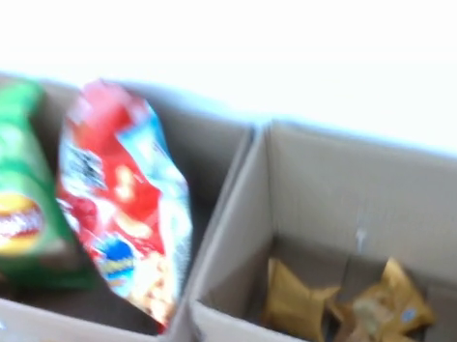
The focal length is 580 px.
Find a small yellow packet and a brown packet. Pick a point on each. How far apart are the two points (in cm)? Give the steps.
Small yellow packet: pixel (391, 305), depth: about 56.6 cm
Brown packet: pixel (295, 306), depth: about 54.8 cm
Difference in the image plane: about 9.4 cm
Depth difference = 56.6 - 54.8 = 1.8 cm
Distance = sqrt(difference in the image plane^2 + depth difference^2) = sqrt(9.4^2 + 1.8^2) = 9.6 cm
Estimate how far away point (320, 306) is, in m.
0.55
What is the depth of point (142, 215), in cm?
46.5
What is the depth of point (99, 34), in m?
0.52
